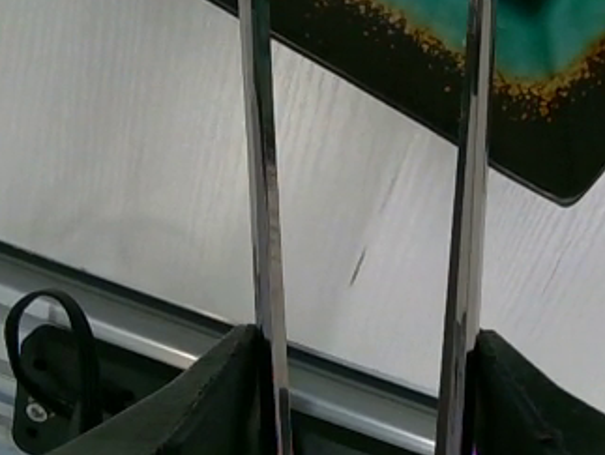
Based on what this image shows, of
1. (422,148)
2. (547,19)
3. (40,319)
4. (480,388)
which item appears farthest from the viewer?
(40,319)

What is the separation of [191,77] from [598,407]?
19.9 centimetres

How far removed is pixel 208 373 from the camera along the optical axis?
116 mm

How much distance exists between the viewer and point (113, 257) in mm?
303

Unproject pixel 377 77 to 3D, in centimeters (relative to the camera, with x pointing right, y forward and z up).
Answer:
(2.4, 22.8, 4.6)

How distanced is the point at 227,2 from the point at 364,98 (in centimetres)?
5.5

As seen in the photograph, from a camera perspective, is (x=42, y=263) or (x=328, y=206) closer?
(x=328, y=206)

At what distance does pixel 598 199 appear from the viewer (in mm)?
245

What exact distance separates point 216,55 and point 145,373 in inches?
5.48

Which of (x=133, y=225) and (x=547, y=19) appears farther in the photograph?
(x=133, y=225)

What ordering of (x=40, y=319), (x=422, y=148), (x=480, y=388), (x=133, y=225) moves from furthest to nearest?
(x=40, y=319) > (x=133, y=225) > (x=422, y=148) > (x=480, y=388)

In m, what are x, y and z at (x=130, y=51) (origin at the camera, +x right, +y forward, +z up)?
(-0.060, 0.266, 0.062)

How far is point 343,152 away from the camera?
26.1 cm

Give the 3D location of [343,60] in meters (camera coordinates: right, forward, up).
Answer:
(0.013, 0.228, 0.051)

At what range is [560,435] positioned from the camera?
87 millimetres

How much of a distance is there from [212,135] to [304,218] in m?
0.045

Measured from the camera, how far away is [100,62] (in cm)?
27.1

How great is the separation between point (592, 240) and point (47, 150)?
20.6 cm

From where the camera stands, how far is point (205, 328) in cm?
31.1

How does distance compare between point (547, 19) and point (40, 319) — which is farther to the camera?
point (40, 319)

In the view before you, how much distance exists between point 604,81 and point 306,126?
101 millimetres

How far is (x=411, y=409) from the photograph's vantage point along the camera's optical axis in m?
0.298

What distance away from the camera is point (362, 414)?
11.80 inches
